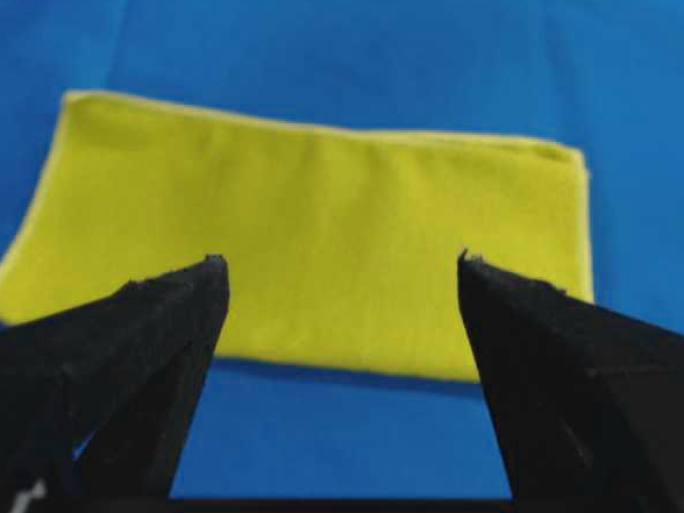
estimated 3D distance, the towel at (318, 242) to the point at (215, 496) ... 127 mm
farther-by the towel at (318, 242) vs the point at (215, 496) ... 52 mm
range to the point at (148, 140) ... 392 mm
